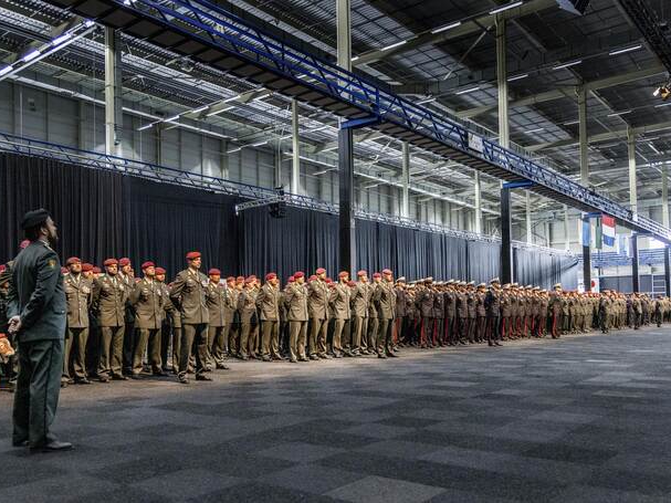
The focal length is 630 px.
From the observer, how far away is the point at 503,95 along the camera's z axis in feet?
67.4

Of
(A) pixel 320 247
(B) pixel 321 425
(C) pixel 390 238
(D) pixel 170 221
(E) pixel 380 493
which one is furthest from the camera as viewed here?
(C) pixel 390 238

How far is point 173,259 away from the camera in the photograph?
16077 millimetres

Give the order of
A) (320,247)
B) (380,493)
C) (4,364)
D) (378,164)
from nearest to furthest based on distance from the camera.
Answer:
(380,493) → (4,364) → (320,247) → (378,164)

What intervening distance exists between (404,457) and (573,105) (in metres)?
26.5

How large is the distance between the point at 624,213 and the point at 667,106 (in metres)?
4.82

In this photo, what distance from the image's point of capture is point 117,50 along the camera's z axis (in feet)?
50.6

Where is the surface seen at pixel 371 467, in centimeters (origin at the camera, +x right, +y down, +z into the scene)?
(20, 118, 347)

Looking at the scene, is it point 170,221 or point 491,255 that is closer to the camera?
point 170,221

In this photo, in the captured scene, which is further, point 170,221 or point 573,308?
point 573,308

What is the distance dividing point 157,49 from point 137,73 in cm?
166

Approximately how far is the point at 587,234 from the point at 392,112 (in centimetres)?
1480

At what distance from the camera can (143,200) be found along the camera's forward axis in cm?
1534

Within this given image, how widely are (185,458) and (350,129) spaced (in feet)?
36.2

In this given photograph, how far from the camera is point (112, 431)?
447cm

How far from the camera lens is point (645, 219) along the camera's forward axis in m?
31.4

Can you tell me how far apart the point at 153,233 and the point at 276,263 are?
15.0ft

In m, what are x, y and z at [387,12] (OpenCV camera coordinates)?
(1.48, -6.84, 18.13)

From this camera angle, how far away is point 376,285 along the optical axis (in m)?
12.1

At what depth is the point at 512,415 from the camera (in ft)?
16.9

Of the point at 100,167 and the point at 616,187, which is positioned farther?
the point at 616,187

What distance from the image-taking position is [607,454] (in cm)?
378

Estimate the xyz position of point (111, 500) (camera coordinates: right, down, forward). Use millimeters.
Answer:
(-1030, 1141, 2845)
